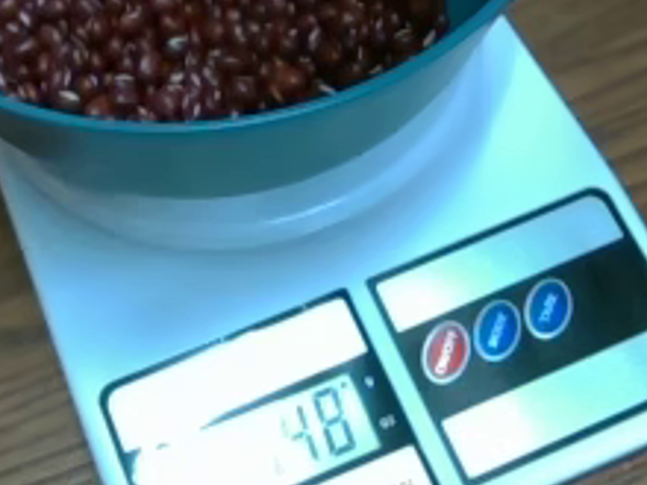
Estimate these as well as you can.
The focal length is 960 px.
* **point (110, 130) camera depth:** 17.1cm
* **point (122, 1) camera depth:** 23.9cm
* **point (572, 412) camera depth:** 23.9cm
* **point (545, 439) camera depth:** 23.6cm
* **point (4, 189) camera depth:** 25.6cm
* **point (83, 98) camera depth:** 22.8cm
